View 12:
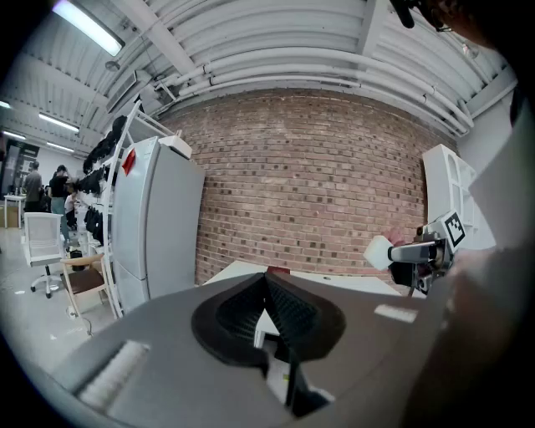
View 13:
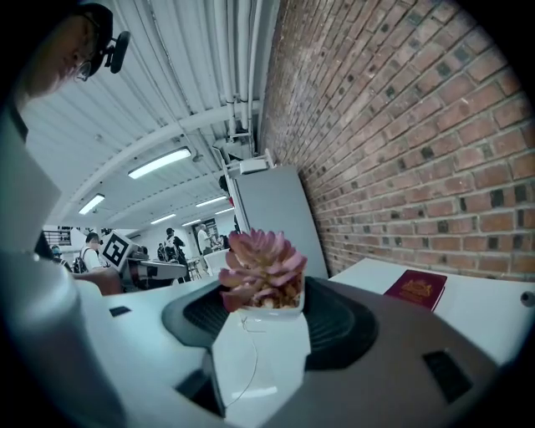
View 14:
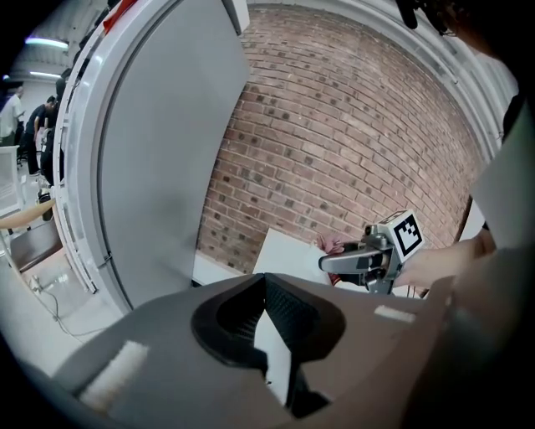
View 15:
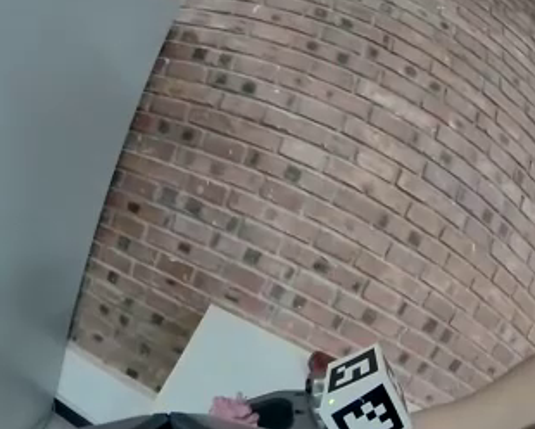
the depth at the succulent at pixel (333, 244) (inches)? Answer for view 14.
7.9 inches
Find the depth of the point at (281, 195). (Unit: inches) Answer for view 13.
37.7 inches
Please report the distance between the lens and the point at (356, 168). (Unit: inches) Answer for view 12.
36.2 inches
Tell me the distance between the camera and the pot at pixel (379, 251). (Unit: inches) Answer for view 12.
6.8 inches
